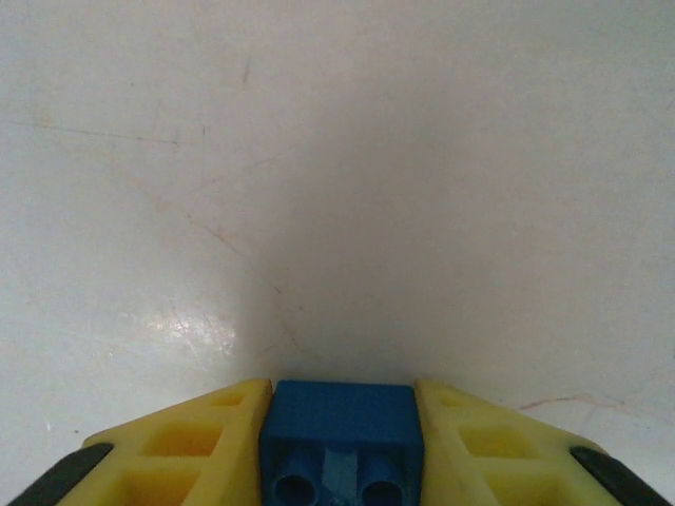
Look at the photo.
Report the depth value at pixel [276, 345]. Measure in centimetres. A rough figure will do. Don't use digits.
Ten centimetres

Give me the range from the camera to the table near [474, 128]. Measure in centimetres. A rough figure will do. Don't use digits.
Eight centimetres

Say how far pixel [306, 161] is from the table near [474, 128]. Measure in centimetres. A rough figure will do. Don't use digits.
Three centimetres

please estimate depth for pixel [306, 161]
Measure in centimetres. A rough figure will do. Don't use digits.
Eight centimetres

